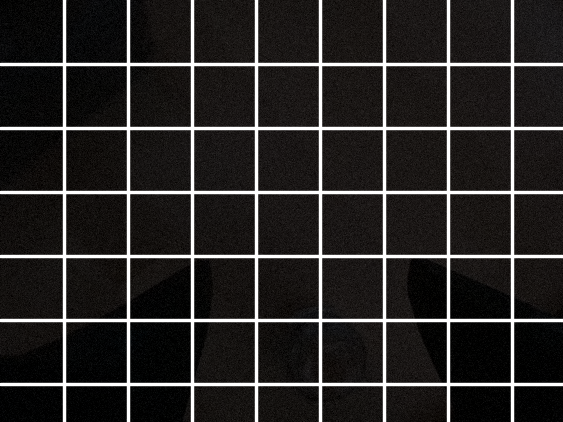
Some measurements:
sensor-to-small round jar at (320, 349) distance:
0.180 meters
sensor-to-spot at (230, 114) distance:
0.237 meters
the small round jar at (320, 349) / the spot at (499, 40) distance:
0.239 meters
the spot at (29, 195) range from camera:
0.220 meters
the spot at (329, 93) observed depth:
0.246 meters
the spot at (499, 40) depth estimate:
0.260 meters
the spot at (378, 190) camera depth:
0.247 meters
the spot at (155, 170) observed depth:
0.229 meters
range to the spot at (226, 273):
0.233 meters
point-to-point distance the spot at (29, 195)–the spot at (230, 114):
0.128 meters
